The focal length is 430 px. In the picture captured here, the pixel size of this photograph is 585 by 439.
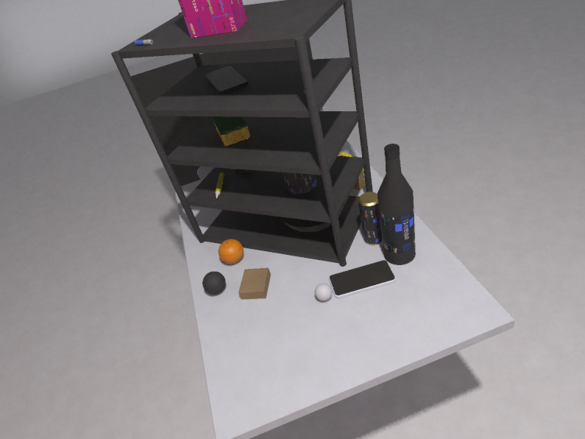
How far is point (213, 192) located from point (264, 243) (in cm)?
19.5

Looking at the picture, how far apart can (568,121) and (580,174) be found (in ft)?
1.659

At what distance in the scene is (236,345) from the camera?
0.946 metres

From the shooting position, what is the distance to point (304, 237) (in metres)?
1.149

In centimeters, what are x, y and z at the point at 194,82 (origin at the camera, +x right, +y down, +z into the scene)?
(-24.0, -33.5, 106.0)

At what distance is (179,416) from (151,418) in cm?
10.8

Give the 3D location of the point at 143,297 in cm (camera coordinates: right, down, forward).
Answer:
(-71.4, 37.1, 206.4)

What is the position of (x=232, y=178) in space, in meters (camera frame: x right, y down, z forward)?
(-0.167, -0.113, 1.195)

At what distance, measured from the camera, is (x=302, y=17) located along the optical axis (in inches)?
32.14

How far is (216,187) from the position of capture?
3.786ft

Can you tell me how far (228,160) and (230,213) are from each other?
0.324 metres

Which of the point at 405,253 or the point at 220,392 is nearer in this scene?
the point at 220,392

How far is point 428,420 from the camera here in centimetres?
136.6

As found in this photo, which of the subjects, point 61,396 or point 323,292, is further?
point 61,396

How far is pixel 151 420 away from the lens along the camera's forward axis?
5.136ft

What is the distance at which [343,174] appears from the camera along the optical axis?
3.610ft

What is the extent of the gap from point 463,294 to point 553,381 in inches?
29.25

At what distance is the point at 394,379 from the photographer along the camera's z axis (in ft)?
4.896

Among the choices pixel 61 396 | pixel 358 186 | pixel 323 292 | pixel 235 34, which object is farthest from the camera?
pixel 61 396

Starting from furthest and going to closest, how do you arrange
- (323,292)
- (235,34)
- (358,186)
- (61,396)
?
(61,396) → (358,186) → (323,292) → (235,34)

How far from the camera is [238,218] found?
4.182ft

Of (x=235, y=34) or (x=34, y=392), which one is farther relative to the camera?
(x=34, y=392)

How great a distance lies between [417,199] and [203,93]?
147.9cm
